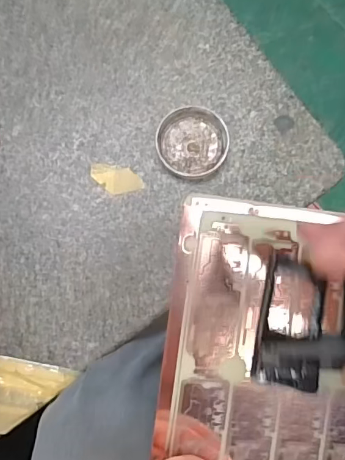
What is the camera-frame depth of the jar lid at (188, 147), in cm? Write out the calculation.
Edge pixels: (155, 142), (229, 142)
Real span across the view ≈ 6.0 cm
Span in the image = 229 − 155 = 74 px
Focal length ≈ 430 px
Depth = focal length × real span / span in the image = 430 × 6.0 / 74 = 34.9 cm
